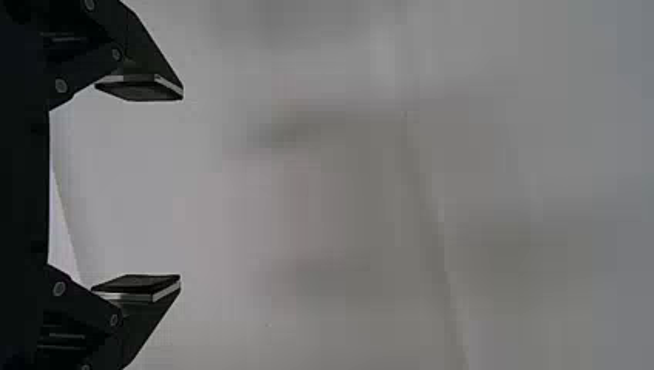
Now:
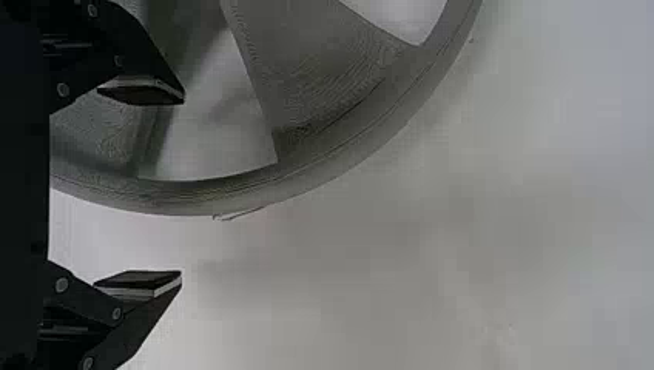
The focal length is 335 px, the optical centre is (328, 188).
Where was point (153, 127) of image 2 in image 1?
out of view
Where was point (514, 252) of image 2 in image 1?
[438, 54]
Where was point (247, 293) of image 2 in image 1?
[216, 59]
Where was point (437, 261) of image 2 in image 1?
[373, 52]
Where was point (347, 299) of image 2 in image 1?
[295, 74]
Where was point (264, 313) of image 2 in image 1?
[227, 77]
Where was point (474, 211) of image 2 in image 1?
[411, 16]
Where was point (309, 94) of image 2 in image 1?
out of view
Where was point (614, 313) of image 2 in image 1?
[510, 117]
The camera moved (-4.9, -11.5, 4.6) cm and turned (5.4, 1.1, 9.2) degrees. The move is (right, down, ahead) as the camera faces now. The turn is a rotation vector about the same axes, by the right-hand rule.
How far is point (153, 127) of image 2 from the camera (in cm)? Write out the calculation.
Match in image 1: out of view, so can't triangulate
Depth: about 19.4 cm
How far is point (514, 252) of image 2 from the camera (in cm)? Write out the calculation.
Match in image 1: (438, 54)
Lens distortion: small
Without the rotation = (438, 54) rotated by (-5.4, -1.1, -9.2) degrees = (408, 75)
Parallax in y = 75 - 252 = -177 px
Pixels from centre = 75 - 188 = -113 px
Depth = (focal length * move down - pixels from centre * move ahead) / parallax = (335 * (-11.5) - (-113) * 4.6) / (-177) = (-3852.5 - (-519.8)) / (-177) = -3332.7 / (-177) = 18.8 cm
